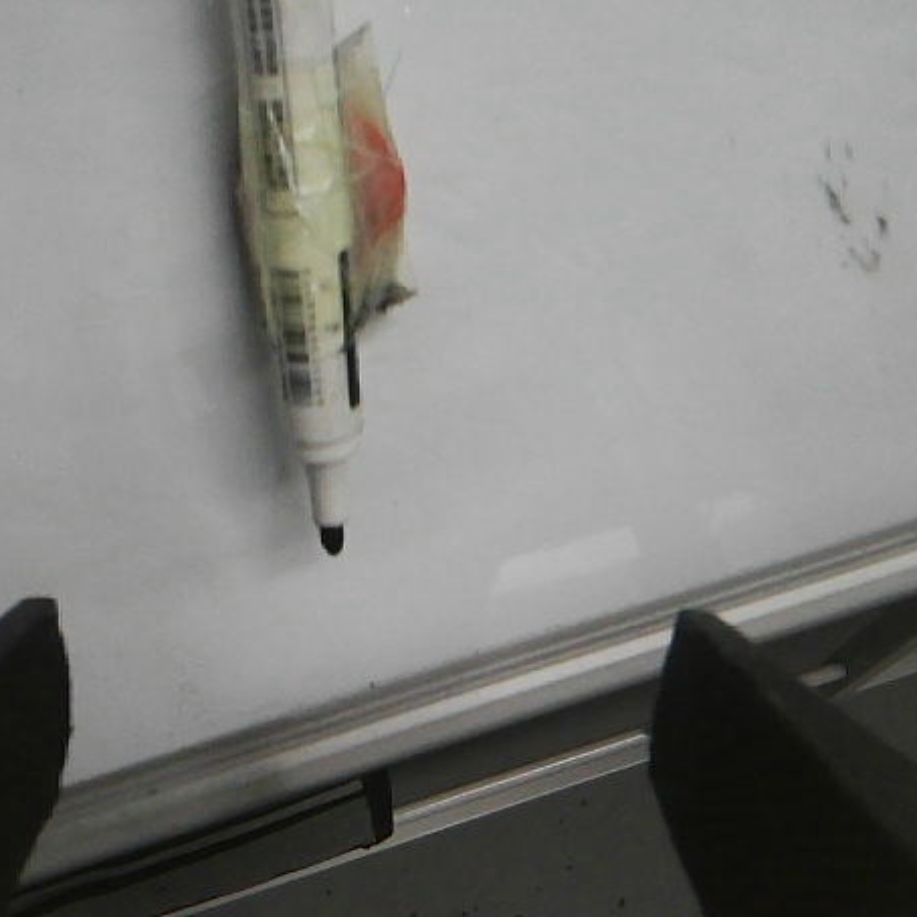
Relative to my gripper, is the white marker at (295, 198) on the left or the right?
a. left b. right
a. left
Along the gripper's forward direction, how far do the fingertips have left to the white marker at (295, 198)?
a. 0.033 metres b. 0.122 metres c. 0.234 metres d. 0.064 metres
d. 0.064 metres
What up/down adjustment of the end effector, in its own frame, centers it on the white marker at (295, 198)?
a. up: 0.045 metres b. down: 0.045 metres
a. up: 0.045 metres
